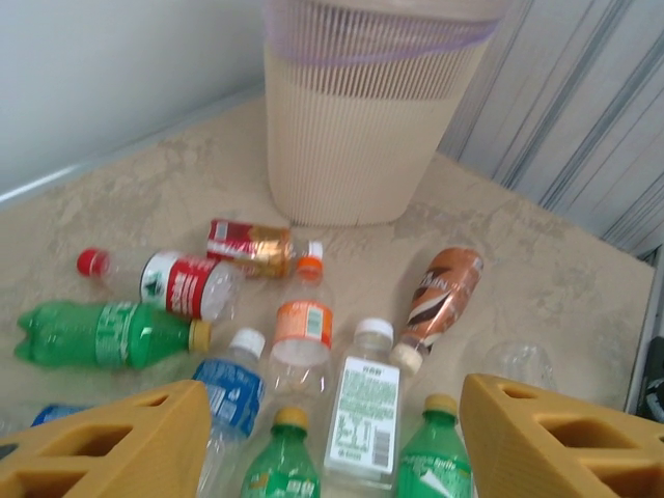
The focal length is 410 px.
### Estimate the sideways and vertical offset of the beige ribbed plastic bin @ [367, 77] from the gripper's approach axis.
Right by 3.6 centimeters / up by 4.7 centimeters

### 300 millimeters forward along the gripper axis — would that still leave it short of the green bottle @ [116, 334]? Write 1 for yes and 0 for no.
0

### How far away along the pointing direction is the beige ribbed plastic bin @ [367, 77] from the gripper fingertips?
~35.8 centimeters

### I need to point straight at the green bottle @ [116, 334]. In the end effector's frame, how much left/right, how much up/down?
Left by 18.5 centimeters / down by 14.9 centimeters

